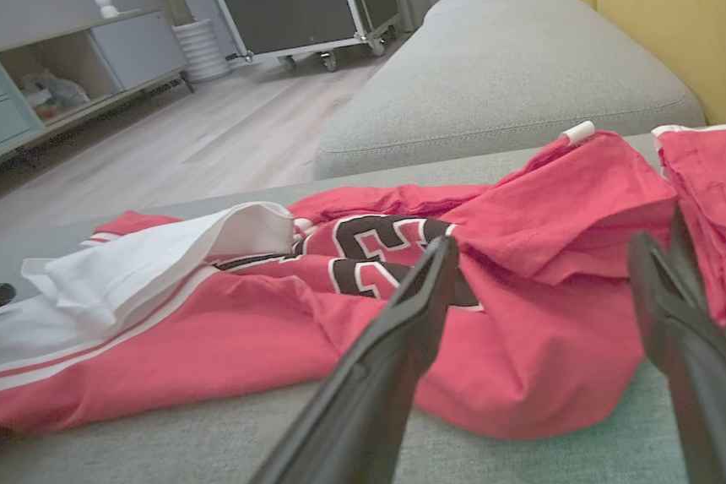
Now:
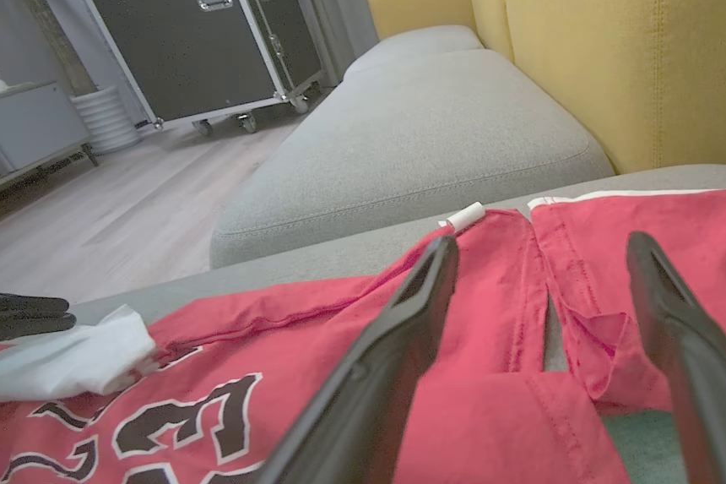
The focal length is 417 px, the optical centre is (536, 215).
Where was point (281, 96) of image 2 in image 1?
[361, 37]
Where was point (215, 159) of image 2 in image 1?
[299, 93]
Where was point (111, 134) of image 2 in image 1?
[206, 64]
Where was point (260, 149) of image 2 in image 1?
[340, 87]
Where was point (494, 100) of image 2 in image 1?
[584, 44]
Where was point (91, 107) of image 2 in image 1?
[189, 37]
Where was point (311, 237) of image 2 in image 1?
[406, 162]
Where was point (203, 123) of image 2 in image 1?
[288, 59]
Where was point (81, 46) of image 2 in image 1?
out of view
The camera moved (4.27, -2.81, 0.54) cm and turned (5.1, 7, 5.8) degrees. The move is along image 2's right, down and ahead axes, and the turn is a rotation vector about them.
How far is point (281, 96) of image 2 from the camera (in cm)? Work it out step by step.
Same point in image 1: (361, 37)
Lens distortion: small
Without the rotation = (361, 37) rotated by (-5.1, -7, -5.8) degrees = (288, 91)
Disparity in x = 288 - 281 = 7 px, too small to triangulate
Depth by eye: about 225.0 cm
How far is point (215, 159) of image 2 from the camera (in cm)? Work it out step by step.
Same point in image 1: (299, 93)
Lens distortion: small
Without the rotation = (299, 93) rotated by (-5.1, -7, -5.8) degrees = (222, 152)
Disparity in x = 222 - 215 = 7 px, too small to triangulate
Depth by eye: about 199.6 cm
